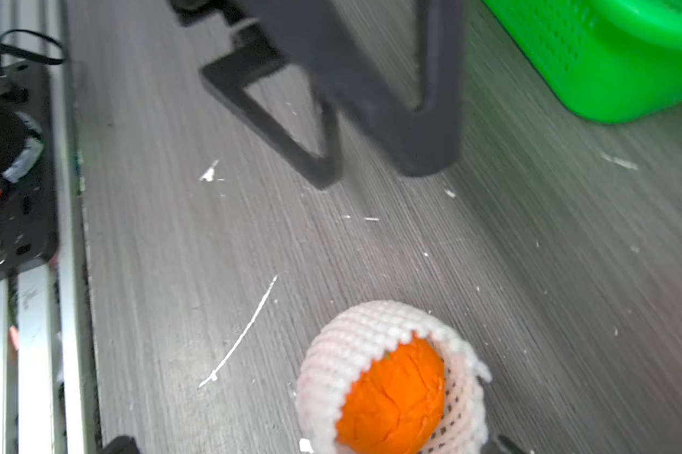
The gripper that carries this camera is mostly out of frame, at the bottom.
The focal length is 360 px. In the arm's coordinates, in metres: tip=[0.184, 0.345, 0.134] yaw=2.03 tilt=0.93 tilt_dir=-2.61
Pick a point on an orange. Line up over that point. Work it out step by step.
Orange: pixel (387, 423)
Spot straight below the gripper: (332, 447)
Gap right in the picture ≈ 0.023 m
Gap up in the picture ≈ 0.008 m
Picture right, in the arm's axes = (cos(yaw), sin(yaw)) = (cos(2.03), sin(2.03)) = (-0.443, 0.896)
Picture up, in the arm's axes = (-sin(yaw), cos(yaw)) = (-0.896, -0.443)
Move = gap right × picture right + gap up × picture up = 0.023 × (-0.443, 0.896) + 0.008 × (-0.896, -0.443) = (-0.017, 0.017) m
Goal = tip + move = (0.184, 0.345) + (-0.017, 0.017) = (0.167, 0.362) m
Length of the move = √((-0.017)² + 0.017²) = 0.024 m
Lined up before moving (within 0.02 m)? 0.024 ≥ 0.02, so no
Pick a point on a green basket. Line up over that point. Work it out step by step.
Green basket: pixel (604, 19)
Spot straight below the gripper: (332, 447)
Gap right in the picture ≈ 0.151 m
Gap up in the picture ≈ 0.193 m
Picture right, in the arm's axes = (cos(yaw), sin(yaw)) = (cos(2.03), sin(2.03)) = (-0.443, 0.896)
Picture up, in the arm's axes = (-sin(yaw), cos(yaw)) = (-0.896, -0.443)
Move = gap right × picture right + gap up × picture up = 0.151 × (-0.443, 0.896) + 0.193 × (-0.896, -0.443) = (-0.240, 0.050) m
Goal = tip + move = (0.184, 0.345) + (-0.240, 0.050) = (-0.056, 0.395) m
Length of the move = √((-0.240)² + 0.050²) = 0.245 m
Lined up before moving (within 0.02 m)? 0.245 ≥ 0.02, so no
